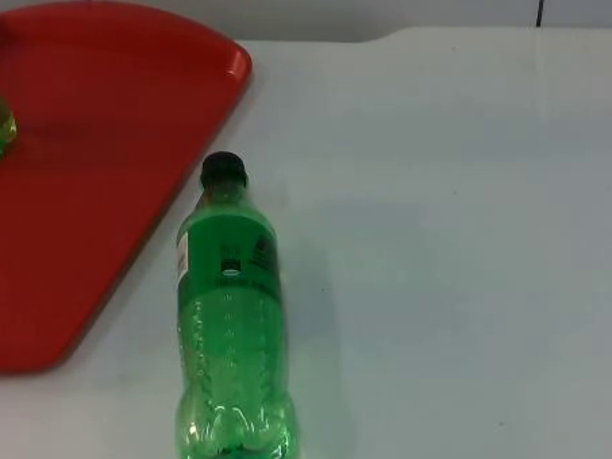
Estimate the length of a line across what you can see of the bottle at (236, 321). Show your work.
Physical size ~ 5.7 cm
Edge pixels: (179, 321), (284, 321)
Apparent size = 284 - 179 = 105 px
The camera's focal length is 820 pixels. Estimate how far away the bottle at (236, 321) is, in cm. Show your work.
Distance from the camera = focal length * physical size / apparent size = 820 * 5.7 / 105 = 44.5 cm
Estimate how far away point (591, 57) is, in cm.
69.2
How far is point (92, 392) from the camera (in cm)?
48.1
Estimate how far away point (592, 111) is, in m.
0.644
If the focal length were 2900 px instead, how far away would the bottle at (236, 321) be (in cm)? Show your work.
Distance from the camera = focal length * physical size / apparent size = 2900 * 5.7 / 105 = 157.4 cm
